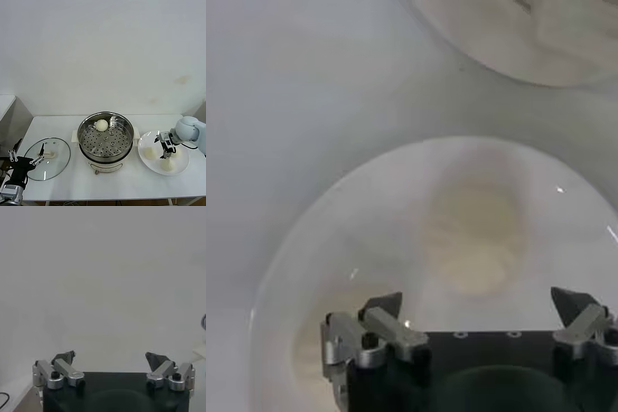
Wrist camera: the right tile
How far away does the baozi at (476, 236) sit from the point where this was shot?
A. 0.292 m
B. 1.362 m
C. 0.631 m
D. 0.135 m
A
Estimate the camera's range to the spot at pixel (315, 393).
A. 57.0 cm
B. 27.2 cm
B
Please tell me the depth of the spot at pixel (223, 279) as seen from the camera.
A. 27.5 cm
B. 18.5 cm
A
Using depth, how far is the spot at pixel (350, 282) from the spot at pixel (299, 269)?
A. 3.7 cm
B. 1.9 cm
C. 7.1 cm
A
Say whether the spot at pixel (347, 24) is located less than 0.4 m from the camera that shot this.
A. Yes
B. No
A
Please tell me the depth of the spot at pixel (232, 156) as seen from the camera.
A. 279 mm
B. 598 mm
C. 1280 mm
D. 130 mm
A
